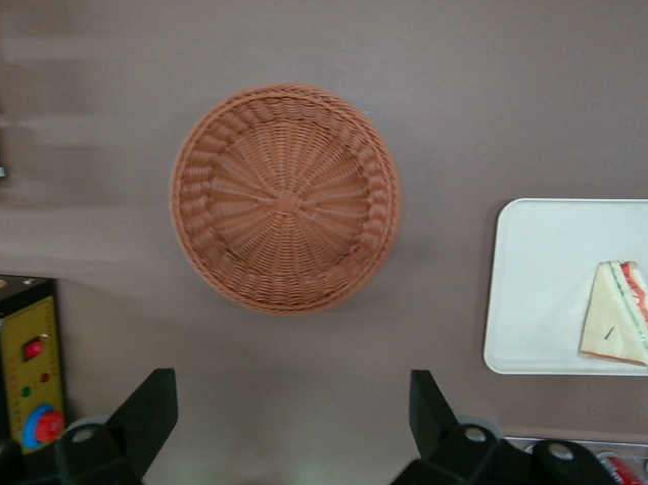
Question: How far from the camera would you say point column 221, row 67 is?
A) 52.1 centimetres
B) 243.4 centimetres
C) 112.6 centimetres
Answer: A

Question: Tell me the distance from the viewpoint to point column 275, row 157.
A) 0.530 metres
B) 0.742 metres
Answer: A

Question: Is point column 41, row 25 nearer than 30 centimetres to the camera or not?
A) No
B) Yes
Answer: A

